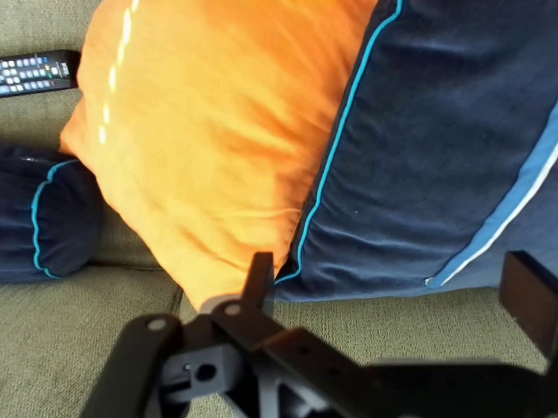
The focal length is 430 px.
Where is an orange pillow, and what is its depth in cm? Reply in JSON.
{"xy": [196, 133], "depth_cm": 37.6}
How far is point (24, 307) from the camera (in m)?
0.51
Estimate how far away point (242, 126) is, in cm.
36.2
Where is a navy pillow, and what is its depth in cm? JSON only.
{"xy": [446, 128], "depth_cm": 26.8}
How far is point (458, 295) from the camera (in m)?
0.54
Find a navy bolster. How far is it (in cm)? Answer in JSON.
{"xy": [5, 215], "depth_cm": 48.9}
